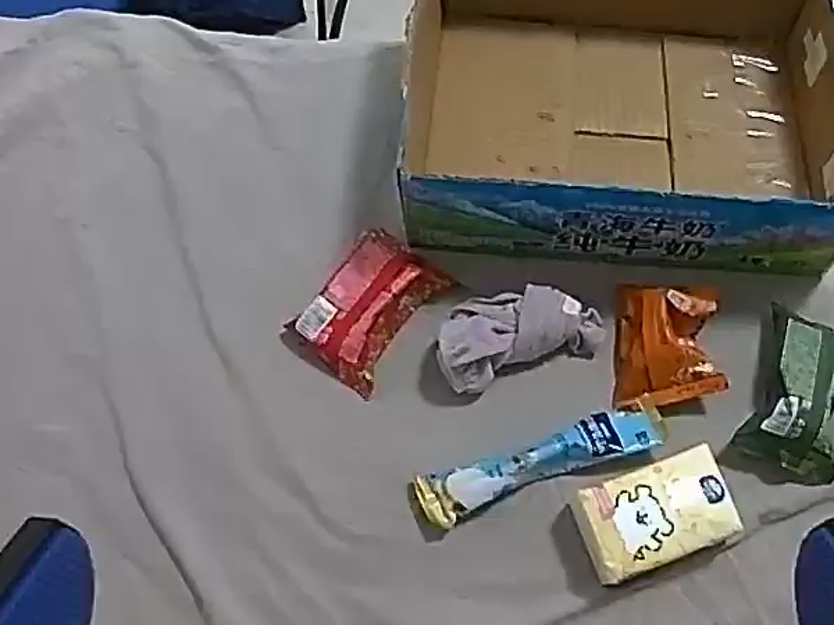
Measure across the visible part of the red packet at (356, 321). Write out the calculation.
Physical size ≈ 13.8 cm
Edges: (321, 368), (411, 250)
Apparent size = √((411 − 321)² + (368 − 250)²) = 148 px
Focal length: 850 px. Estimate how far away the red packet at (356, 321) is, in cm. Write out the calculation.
Distance from the camera = focal length × physical size / apparent size = 850 × 13.8 / 148 = 79.3 cm
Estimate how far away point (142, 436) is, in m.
0.712
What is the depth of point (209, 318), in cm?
77.1
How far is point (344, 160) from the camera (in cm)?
85.1
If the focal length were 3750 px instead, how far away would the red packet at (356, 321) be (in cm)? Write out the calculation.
Distance from the camera = focal length × physical size / apparent size = 3750 × 13.8 / 148 = 349.7 cm
